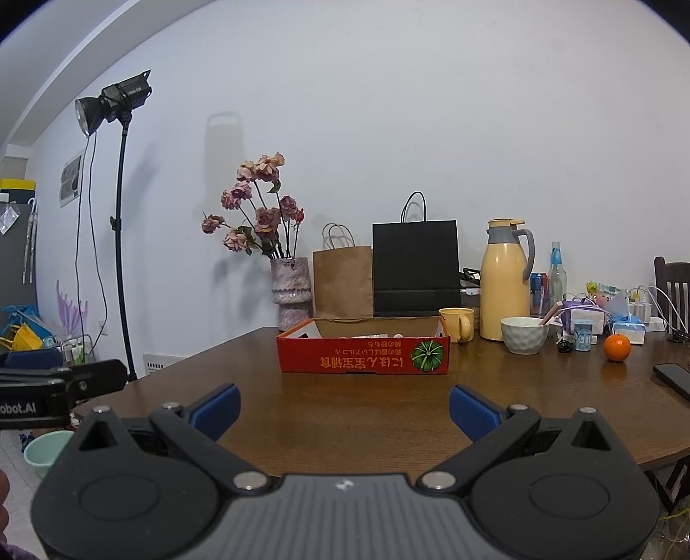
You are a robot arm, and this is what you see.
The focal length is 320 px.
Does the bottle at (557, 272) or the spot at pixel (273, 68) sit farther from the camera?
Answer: The spot at pixel (273, 68) lies farther out.
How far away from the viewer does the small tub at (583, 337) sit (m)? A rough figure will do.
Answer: Somewhere near 0.58 meters.
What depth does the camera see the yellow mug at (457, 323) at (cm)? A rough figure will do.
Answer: Somewhere near 76 centimeters.
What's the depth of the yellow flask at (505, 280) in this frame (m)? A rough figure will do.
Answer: Looks like 0.72 meters.
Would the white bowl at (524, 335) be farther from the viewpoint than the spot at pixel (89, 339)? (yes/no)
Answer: No
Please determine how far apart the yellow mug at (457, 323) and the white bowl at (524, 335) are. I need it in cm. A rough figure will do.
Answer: Estimated: 19 centimeters.
